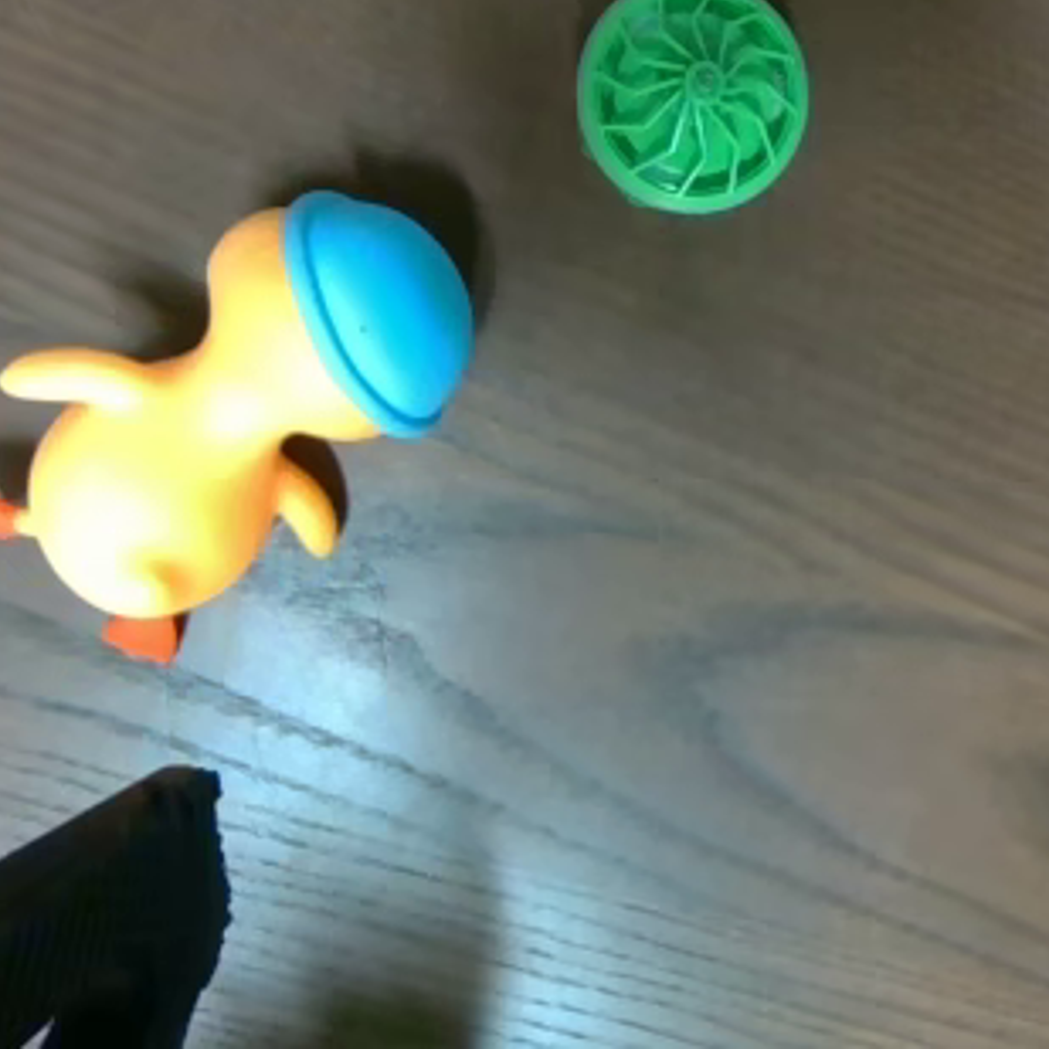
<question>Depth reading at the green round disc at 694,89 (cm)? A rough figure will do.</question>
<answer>About 24 centimeters</answer>
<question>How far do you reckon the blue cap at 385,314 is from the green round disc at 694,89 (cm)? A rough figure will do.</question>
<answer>About 8 centimeters</answer>
